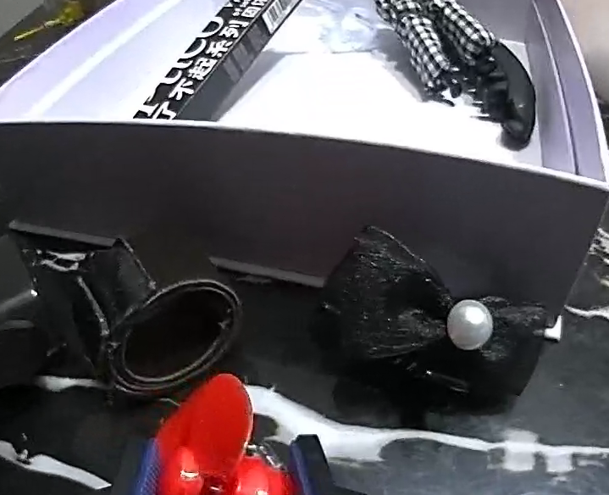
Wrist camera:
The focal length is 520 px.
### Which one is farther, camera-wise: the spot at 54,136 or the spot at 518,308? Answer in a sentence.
The spot at 54,136 is the more distant one.

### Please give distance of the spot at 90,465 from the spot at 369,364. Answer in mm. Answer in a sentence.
I get 87 millimetres.

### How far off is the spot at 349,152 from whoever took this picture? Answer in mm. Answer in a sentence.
The camera is 132 millimetres from the spot at 349,152.

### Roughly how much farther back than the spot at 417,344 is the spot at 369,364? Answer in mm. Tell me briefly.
Estimated 32 millimetres.

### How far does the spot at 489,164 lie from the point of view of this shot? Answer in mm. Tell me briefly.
About 120 millimetres.

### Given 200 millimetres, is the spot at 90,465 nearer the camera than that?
yes

